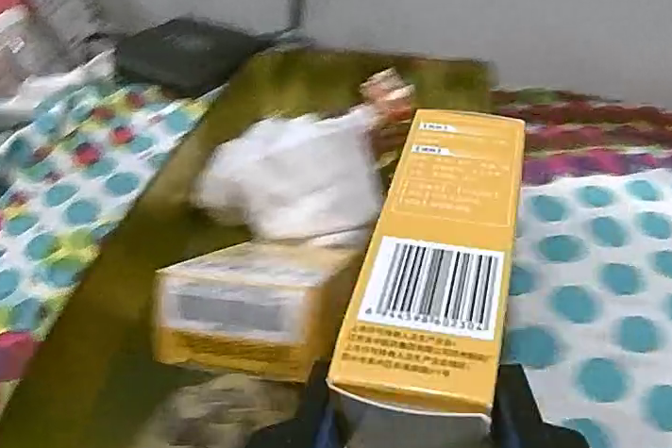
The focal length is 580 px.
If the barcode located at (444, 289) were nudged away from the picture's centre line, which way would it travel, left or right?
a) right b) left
a
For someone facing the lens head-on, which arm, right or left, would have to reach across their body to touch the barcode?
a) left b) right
b
